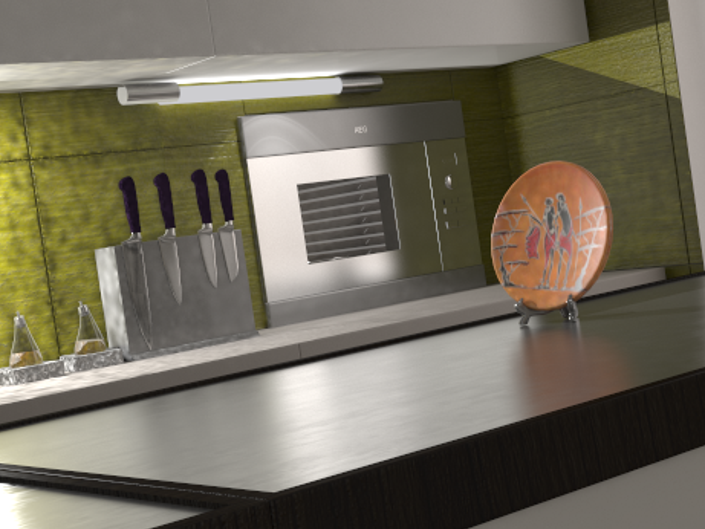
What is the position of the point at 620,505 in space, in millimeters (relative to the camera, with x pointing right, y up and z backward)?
(187, -168, -944)

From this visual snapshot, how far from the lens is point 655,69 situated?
308cm

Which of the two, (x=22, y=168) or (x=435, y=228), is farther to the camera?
(x=435, y=228)

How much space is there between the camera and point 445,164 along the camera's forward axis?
3323mm

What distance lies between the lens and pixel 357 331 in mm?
2538

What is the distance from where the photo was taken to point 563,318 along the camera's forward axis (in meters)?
1.66

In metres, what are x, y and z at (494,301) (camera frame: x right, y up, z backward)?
(0.29, -0.08, -2.77)

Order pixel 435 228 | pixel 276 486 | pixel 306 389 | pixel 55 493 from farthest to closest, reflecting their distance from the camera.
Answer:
pixel 435 228, pixel 306 389, pixel 55 493, pixel 276 486

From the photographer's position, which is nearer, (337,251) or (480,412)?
(480,412)

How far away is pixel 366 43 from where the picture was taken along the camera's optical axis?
2.77 m

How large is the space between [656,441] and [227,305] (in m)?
1.83

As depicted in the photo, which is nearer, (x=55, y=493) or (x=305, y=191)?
(x=55, y=493)

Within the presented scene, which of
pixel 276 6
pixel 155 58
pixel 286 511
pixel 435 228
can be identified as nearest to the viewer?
pixel 286 511

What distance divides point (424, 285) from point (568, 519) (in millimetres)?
2340

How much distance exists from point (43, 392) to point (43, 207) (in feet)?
1.86

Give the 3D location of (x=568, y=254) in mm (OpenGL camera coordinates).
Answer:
(259, 12, -1622)

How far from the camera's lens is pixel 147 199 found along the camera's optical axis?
281cm

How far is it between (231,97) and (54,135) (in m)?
0.42

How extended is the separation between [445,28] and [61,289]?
980mm

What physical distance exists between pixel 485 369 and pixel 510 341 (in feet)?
0.74

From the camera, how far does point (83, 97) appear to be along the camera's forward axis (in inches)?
108

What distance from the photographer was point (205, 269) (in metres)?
2.71

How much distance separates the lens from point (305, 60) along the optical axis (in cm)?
279
